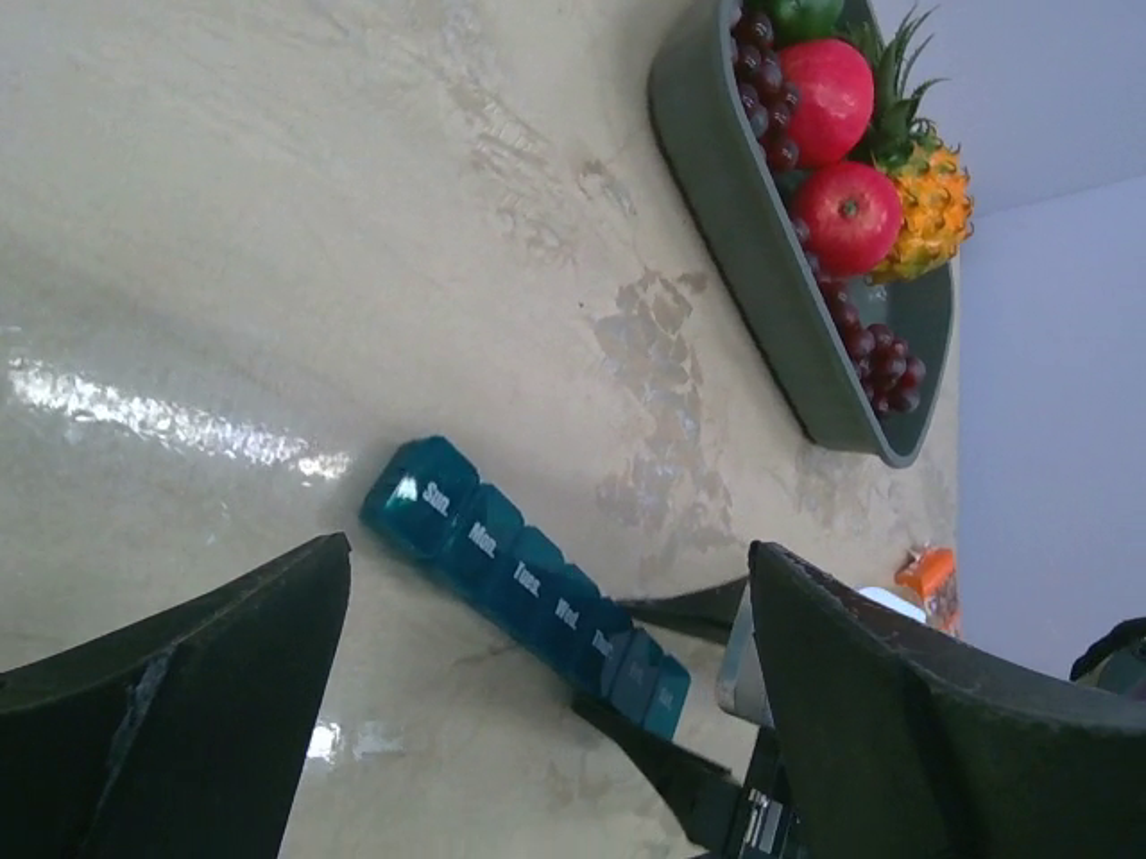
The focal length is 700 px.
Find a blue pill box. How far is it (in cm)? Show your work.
Location: (427, 484)
Endpoints: (391, 540), (455, 447)
Size in the image = √((455 − 391)² + (540 − 447)²) = 113 px
Actual size ≈ 4.1 cm
Depth = focal length × actual size ÷ size in the image = 700 × 4.1 ÷ 113 = 25.4 cm
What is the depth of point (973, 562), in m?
0.812
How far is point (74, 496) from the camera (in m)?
0.193
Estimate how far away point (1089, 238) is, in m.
0.826
